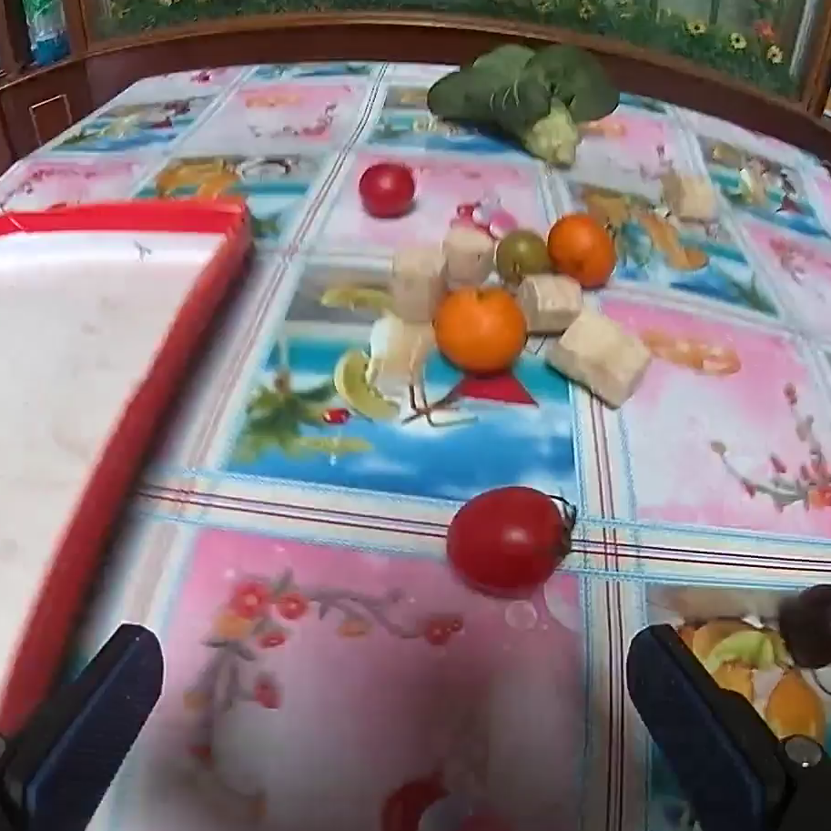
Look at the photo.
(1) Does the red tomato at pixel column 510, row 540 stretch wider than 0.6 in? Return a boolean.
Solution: True
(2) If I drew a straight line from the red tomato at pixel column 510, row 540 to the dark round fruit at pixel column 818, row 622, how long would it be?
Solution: 4.2 in
